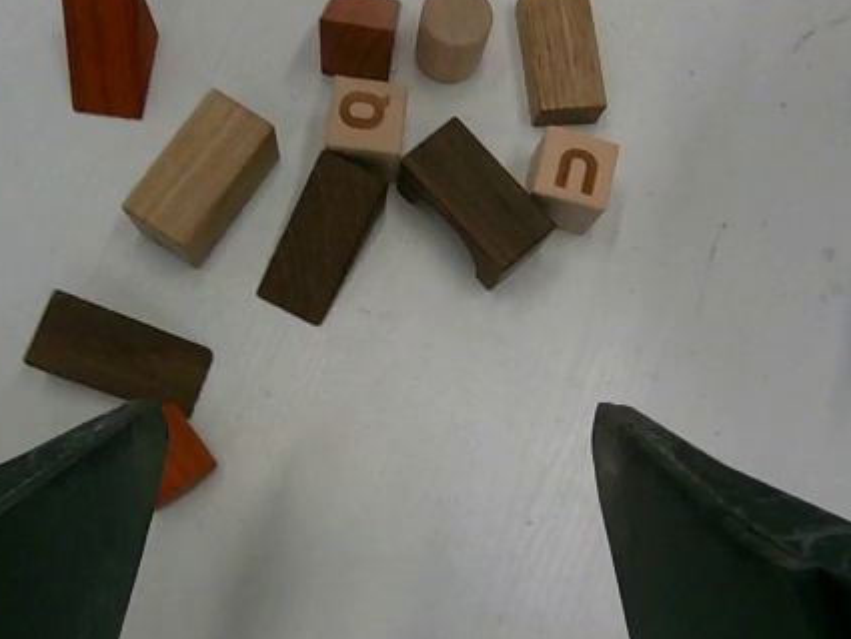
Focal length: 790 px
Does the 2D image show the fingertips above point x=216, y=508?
Yes.

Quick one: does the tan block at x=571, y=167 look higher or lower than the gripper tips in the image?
In the image, the tan block at x=571, y=167 appears higher than the gripper tips.

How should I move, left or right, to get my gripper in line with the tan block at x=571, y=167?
Relative to the end effector, the tan block at x=571, y=167 falls on the right.

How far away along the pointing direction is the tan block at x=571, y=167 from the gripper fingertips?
In the gripper's forward direction, the gap from the tips to the tan block at x=571, y=167 measures 165 mm.

